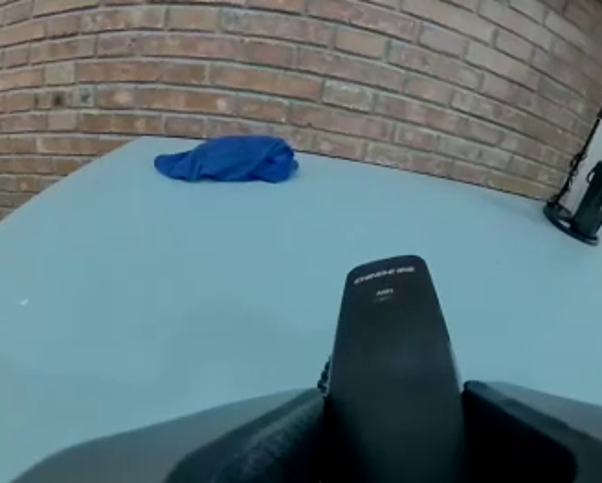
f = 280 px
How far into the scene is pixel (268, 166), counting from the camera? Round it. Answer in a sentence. Pixel (268, 166) sits 45 centimeters from the camera.
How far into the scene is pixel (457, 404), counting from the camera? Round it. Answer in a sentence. Pixel (457, 404) sits 8 centimeters from the camera.
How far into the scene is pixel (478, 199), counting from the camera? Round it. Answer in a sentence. Pixel (478, 199) sits 54 centimeters from the camera.
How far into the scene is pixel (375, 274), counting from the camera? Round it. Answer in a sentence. Pixel (375, 274) sits 13 centimeters from the camera.
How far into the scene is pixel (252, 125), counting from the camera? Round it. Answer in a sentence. Pixel (252, 125) sits 63 centimeters from the camera.
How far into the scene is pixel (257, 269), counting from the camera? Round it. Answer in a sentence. Pixel (257, 269) sits 28 centimeters from the camera.
